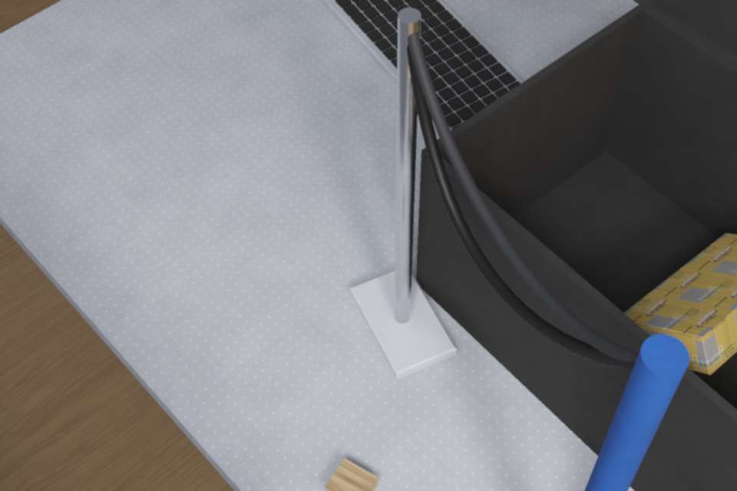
pixel 125,25 depth from viewpoint: 137.6 cm.
distant one of pixel 325,461, pixel 568,207: Pixel 568,207.
Distance (pixel 568,207, the box located at 697,306): 26.6 cm.
farther-by the box located at 697,306 vs pixel 689,394: 12.5 cm.
depth of pixel 727,204: 112.0 cm.
deeper of pixel 614,434 and pixel 504,440: Pixel 504,440.
est. distance pixel 689,394 to pixel 325,461: 36.3 cm.
